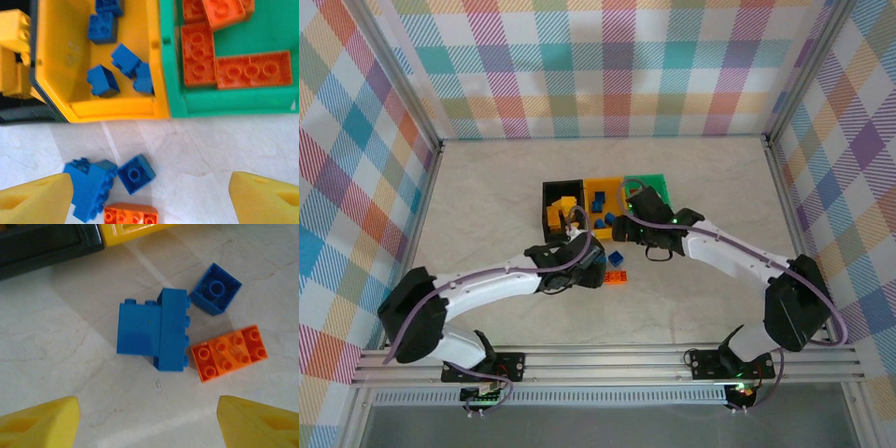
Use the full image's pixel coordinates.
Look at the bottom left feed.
Prompt: Relative to the camera, is the surface at 56,257 farther off than the orange brick near 230,352? Answer in JSON.
Response: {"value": false}

Prompt: Work out how far the small blue brick near 215,288 is from the camera's viewpoint. Measure in meters. Answer in JSON.
Response: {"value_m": 0.161}

Prompt: Distance of the surface at 253,405 from the lens (meters)? Answer in JSON.
Response: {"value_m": 0.077}

Prompt: How much extra depth does the surface at 124,415 have over the surface at 142,321 (meters)? Answer in JSON.
Response: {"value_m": 0.025}

Prompt: Determine whether the surface at 152,289 is positioned at a distance of less than 0.13 metres from the camera. Answer in JSON.
Response: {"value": false}

Prompt: the depth at the surface at 238,363 (meters)? Answer in JSON.
Response: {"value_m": 0.155}

Prompt: Taking depth into account, what's the distance between the orange brick near 230,352 and the small blue brick near 215,288 (meters)? Answer in JSON.
Response: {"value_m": 0.057}

